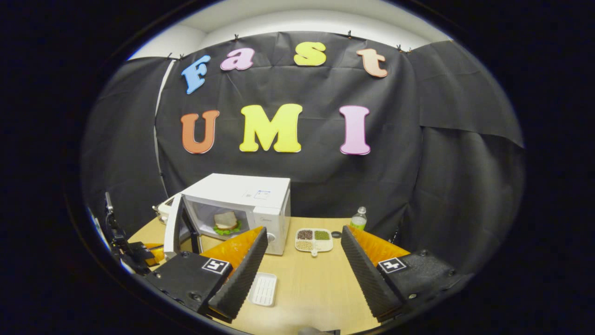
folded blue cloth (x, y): no folded blue cloth in view
the surface at (x=229, y=195) / the surface at (x=401, y=224) distance: 1.075 m
microwave position in the image: (x=241, y=204)
sensor-to-surface at (x=308, y=169) distance: 0.804 m
